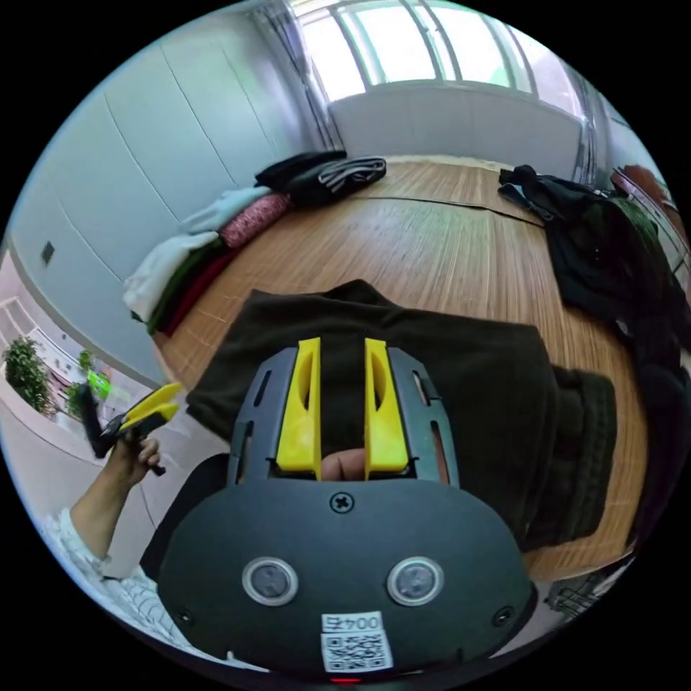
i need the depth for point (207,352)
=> About 445 mm.
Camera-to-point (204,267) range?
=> About 605 mm.
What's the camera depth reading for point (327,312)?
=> About 328 mm.
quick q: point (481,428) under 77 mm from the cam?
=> No.
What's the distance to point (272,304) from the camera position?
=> About 366 mm.
